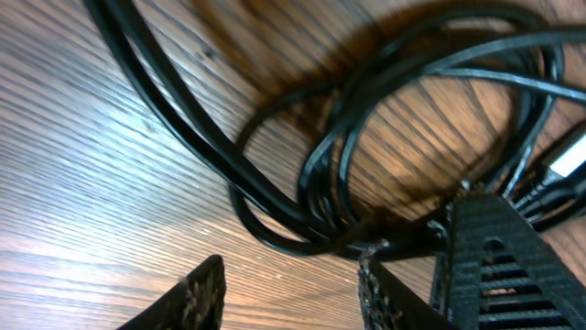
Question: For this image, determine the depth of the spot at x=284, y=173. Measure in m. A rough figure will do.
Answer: 0.12

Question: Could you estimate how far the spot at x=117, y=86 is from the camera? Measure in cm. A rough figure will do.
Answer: 9

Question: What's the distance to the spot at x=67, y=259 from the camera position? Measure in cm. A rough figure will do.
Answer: 14

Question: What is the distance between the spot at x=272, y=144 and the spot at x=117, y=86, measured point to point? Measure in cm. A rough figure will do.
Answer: 5

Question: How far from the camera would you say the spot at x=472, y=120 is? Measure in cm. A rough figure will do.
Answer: 11

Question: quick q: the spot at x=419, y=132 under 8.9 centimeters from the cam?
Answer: No.

